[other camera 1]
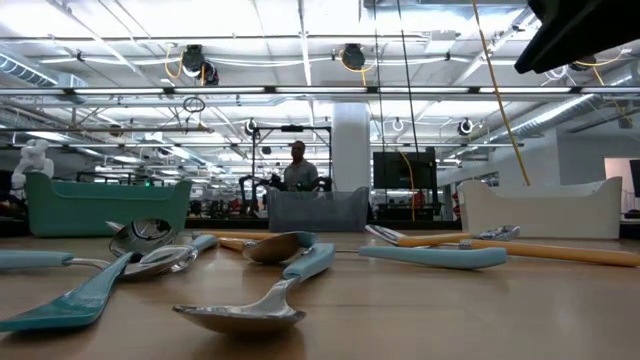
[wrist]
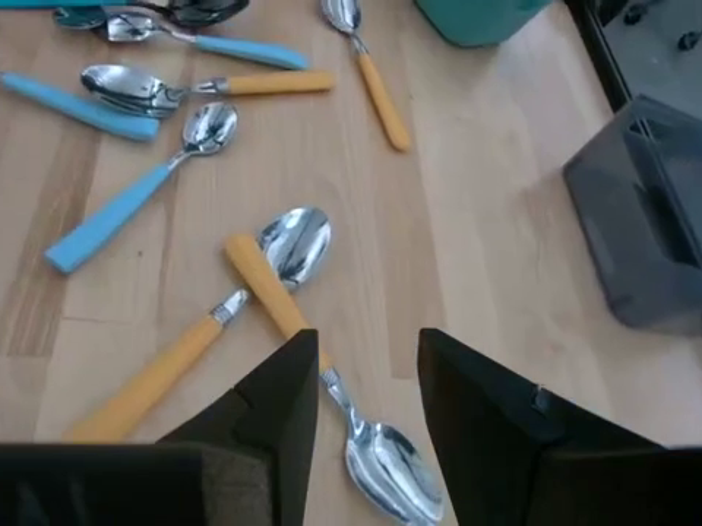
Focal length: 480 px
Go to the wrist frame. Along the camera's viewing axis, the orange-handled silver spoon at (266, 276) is 27 centimeters out.
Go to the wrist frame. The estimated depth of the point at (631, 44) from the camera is 306 centimeters.
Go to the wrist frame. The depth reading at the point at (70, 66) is 29 centimeters.
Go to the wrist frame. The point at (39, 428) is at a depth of 20 centimeters.
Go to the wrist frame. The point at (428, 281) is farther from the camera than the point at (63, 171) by 8 centimeters.
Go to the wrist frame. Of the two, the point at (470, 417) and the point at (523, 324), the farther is the point at (523, 324).
